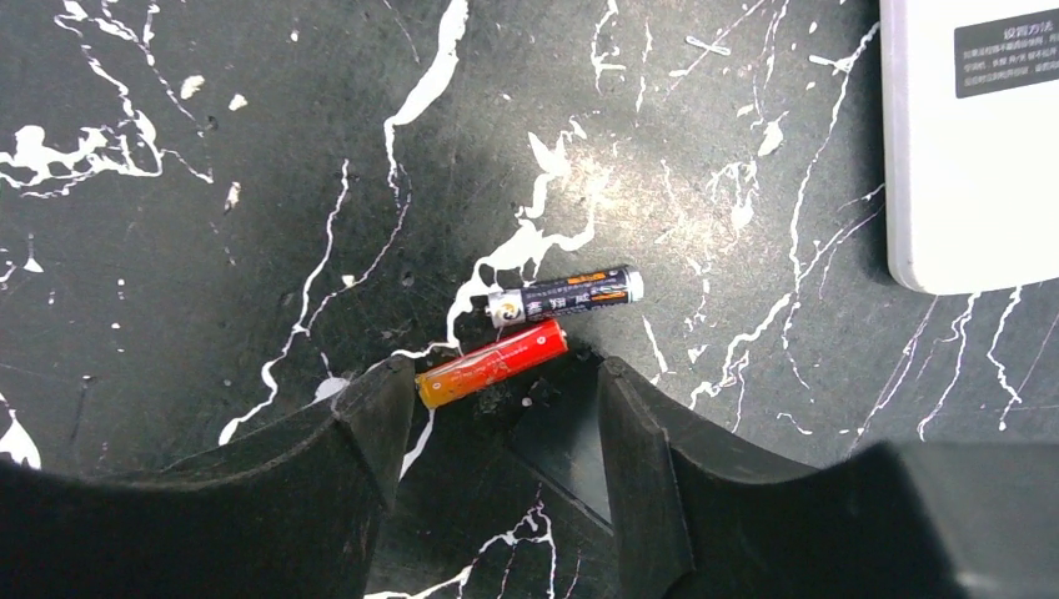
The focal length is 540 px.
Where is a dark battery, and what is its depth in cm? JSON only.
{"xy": [565, 297], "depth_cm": 14.7}
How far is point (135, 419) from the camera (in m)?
0.153
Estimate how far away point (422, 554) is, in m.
0.167
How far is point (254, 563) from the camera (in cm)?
6.3
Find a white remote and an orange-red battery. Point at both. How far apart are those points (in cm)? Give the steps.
White remote: at (974, 137), depth ≈ 13.6 cm
Orange-red battery: at (491, 362), depth ≈ 14.7 cm
Offset across the image ≈ 13.6 cm
Depth offset = 14.7 - 13.6 = 1.1 cm
Distance = sqrt(offset across the image^2 + depth offset^2) = sqrt(13.6^2 + 1.1^2) = 13.6 cm
